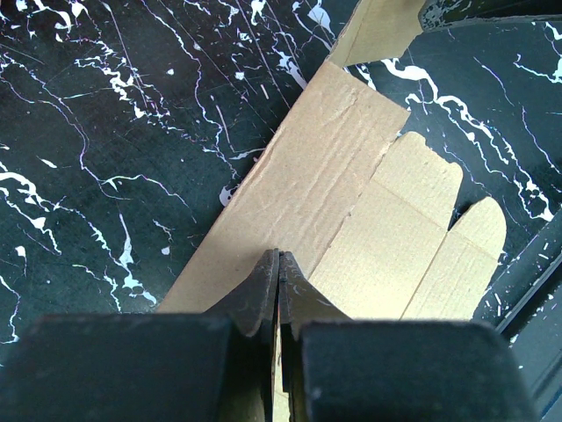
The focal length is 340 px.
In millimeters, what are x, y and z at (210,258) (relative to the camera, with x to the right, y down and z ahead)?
(-32, 20, 153)

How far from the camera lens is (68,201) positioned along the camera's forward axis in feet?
0.74

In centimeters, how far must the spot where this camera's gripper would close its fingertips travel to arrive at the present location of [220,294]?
3.0

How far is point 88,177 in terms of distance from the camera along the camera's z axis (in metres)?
0.23

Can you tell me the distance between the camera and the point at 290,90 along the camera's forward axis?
0.840 ft

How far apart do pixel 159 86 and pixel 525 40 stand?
310 millimetres

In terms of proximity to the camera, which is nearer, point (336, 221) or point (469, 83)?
point (336, 221)

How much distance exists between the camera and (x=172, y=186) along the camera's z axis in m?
0.24

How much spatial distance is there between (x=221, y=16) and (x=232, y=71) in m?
0.04

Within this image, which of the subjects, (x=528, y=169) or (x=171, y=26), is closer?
(x=171, y=26)

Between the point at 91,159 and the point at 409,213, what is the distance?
9.18 inches

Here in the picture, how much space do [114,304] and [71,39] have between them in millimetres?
183

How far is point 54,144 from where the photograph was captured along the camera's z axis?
226 millimetres

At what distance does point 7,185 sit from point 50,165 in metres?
0.03

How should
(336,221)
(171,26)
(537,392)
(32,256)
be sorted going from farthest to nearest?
(537,392), (171,26), (32,256), (336,221)

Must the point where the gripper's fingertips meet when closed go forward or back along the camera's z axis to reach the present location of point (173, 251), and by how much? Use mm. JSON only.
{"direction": "forward", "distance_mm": 87}

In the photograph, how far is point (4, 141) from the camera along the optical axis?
0.22 meters

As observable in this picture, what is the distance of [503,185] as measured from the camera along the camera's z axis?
0.28 meters

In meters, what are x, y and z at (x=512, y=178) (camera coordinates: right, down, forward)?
(0.195, -0.031, 0.287)

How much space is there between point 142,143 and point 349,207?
15.6 cm

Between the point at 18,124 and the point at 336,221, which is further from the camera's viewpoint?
the point at 18,124

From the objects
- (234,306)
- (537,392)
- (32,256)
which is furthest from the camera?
(537,392)

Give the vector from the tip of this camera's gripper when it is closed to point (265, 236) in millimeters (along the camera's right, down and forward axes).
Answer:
(-6, -9, 7)

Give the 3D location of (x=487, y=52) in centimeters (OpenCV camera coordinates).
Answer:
(17.5, -13.8, 28.8)

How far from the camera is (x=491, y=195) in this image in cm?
28.2

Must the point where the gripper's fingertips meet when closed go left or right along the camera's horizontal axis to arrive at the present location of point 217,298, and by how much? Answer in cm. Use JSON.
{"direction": "left", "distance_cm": 2.7}

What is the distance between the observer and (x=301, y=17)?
0.26 metres
